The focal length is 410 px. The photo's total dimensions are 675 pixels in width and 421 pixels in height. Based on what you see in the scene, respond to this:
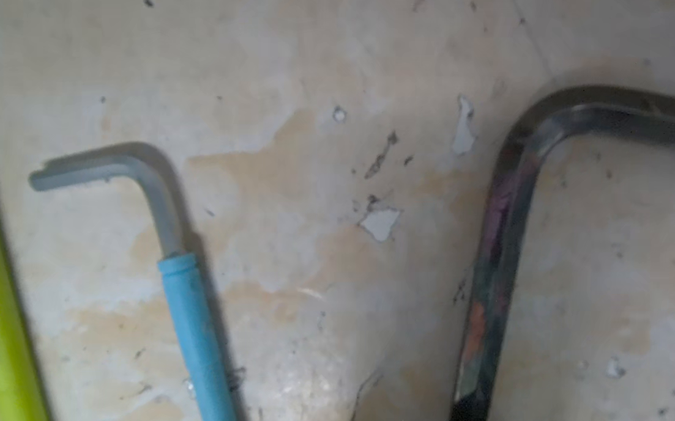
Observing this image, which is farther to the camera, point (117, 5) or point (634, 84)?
point (117, 5)

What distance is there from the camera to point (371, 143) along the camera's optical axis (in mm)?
81

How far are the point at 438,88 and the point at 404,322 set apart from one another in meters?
0.043

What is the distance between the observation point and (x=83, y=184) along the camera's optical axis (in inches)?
3.73

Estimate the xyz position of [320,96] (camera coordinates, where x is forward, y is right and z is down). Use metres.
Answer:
(0.083, -0.002, -0.020)

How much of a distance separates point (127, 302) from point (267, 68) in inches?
2.16

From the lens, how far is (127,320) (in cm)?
9.6

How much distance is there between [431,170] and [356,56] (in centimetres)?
2.4

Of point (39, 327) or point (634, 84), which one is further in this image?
point (39, 327)

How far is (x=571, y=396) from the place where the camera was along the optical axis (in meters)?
0.075

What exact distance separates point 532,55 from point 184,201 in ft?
0.237

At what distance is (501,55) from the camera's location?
0.245ft

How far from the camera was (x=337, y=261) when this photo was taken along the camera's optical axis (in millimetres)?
84

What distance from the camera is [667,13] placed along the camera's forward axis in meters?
0.068

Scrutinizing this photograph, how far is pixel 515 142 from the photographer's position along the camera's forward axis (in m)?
0.075

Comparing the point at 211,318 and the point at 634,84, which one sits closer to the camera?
the point at 634,84

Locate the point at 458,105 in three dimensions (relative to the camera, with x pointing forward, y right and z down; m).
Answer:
(0.077, 0.023, -0.018)

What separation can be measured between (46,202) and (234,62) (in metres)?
0.049

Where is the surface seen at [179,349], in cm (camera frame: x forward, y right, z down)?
(9.4, -3.3, 2.9)

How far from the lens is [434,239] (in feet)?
0.261

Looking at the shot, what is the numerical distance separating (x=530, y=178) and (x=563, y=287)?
0.021 metres
